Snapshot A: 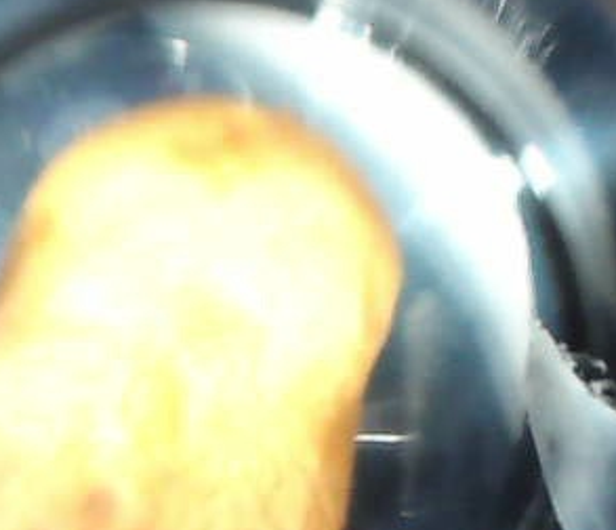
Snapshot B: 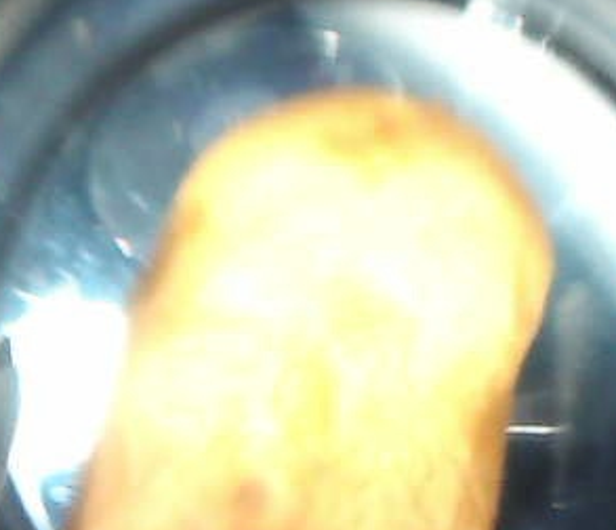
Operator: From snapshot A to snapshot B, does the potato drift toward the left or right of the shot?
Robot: right
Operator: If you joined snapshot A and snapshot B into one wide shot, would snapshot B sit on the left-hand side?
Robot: yes
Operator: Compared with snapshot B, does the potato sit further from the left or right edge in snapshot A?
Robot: right
